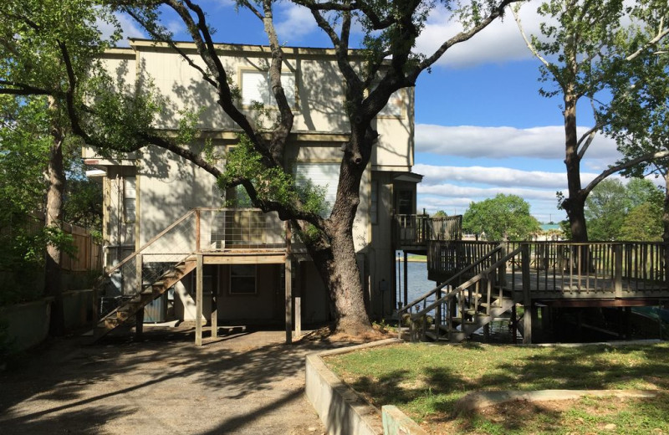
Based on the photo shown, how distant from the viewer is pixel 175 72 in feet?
51.9

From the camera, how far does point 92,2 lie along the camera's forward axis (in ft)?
36.4

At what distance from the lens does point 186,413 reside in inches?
293

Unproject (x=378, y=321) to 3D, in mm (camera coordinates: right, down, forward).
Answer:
(1433, 3397, 16359)

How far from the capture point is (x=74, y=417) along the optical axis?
7266 mm

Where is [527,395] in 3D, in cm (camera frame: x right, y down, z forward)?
(183, 169, 477)

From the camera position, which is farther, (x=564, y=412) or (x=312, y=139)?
(x=312, y=139)

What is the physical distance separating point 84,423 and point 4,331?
4150 mm

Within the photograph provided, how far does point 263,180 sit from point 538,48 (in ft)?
48.0

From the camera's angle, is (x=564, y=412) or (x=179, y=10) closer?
(x=564, y=412)

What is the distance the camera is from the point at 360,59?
1652 cm

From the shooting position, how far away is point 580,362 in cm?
704

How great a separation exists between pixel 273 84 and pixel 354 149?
3.30 m

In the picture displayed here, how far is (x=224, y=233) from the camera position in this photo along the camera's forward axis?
1465 cm

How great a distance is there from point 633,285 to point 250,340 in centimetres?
979

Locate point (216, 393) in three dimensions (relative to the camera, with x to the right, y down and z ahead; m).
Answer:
(-2.01, 2.99, 8.52)

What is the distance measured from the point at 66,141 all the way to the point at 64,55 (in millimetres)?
9053

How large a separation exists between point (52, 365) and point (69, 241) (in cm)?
309

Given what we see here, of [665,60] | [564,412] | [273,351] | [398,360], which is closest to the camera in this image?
[564,412]

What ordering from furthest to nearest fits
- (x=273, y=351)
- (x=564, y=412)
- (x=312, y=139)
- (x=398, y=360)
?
1. (x=312, y=139)
2. (x=273, y=351)
3. (x=398, y=360)
4. (x=564, y=412)

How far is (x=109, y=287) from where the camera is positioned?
17016 millimetres

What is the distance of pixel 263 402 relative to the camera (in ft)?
26.1

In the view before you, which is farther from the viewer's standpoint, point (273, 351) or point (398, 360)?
point (273, 351)
